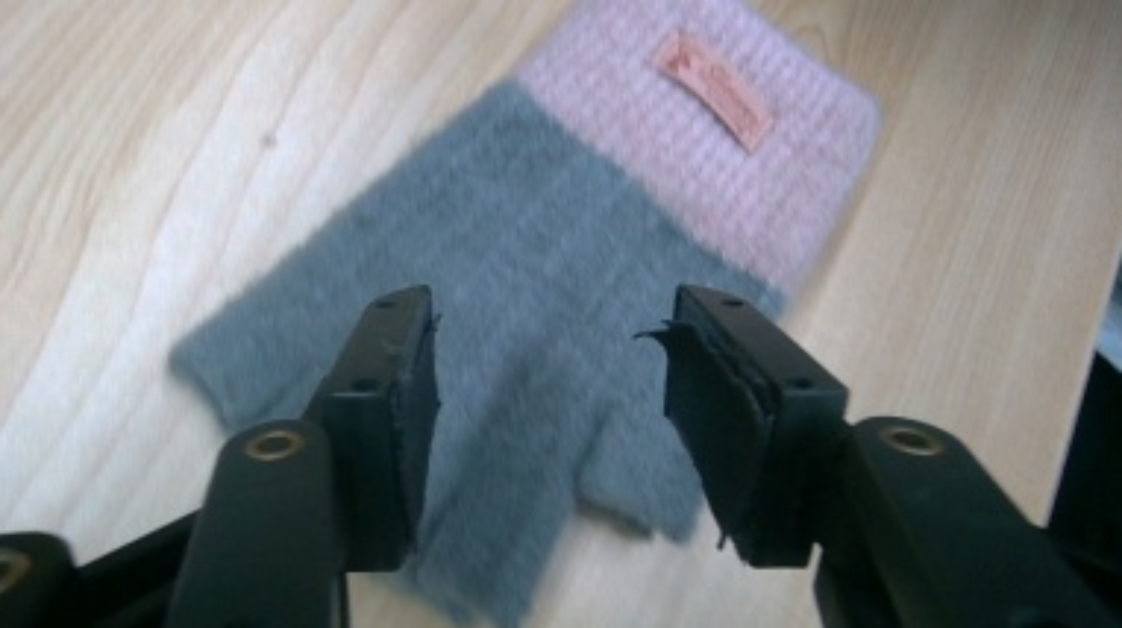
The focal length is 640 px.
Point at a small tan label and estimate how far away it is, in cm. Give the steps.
Position in the image: (715, 89)
Opposite edges: (665, 39), (766, 133)
Size in the image = √((766 − 665)² + (133 − 39)²) = 138 px
True size ≈ 4.2 cm
Distance = focal length × true size / size in the image = 640 × 4.2 / 138 = 19.5 cm
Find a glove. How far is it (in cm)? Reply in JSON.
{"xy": [550, 277], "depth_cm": 16.5}
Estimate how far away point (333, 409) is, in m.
0.077
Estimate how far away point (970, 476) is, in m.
0.067
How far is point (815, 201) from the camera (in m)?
0.186
